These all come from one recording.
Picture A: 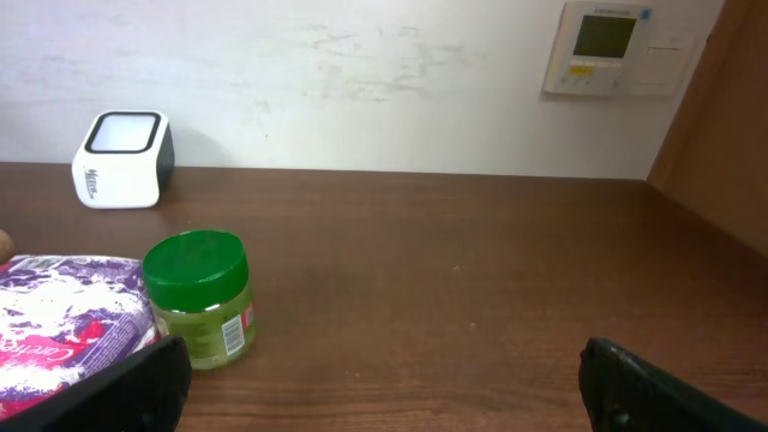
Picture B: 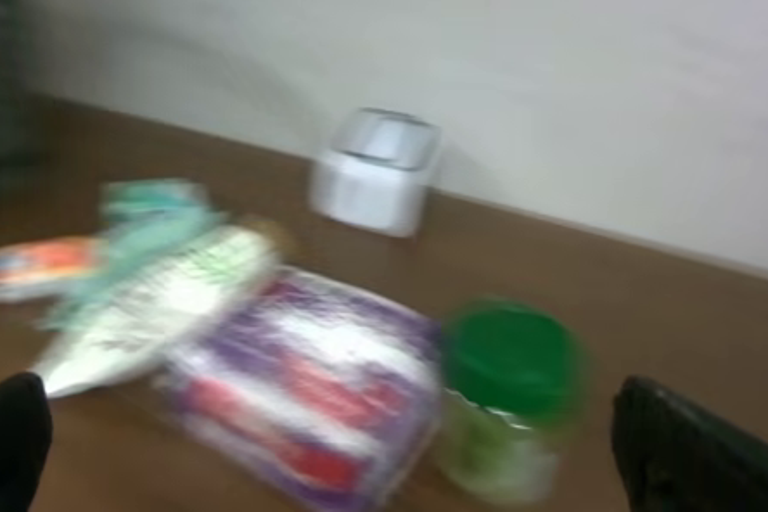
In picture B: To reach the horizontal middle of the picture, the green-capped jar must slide left.
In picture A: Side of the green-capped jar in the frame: left.
